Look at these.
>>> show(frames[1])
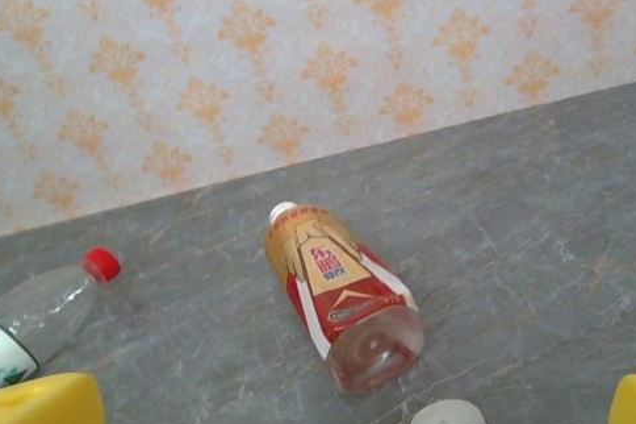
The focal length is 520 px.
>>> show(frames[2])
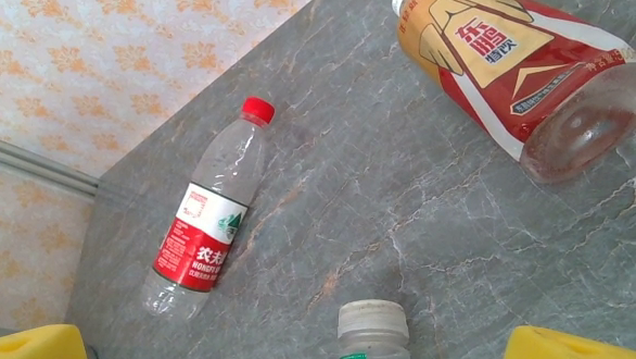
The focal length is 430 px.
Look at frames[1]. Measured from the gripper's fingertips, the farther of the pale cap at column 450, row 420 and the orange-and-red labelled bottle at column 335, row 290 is the orange-and-red labelled bottle.
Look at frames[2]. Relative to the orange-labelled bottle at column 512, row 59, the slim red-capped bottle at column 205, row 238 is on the left in the image.
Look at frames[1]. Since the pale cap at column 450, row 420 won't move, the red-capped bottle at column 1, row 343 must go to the right in the image to meet it.
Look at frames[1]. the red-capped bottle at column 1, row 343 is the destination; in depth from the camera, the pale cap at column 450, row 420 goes farther
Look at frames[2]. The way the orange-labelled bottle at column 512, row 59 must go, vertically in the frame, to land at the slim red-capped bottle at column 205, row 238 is down.
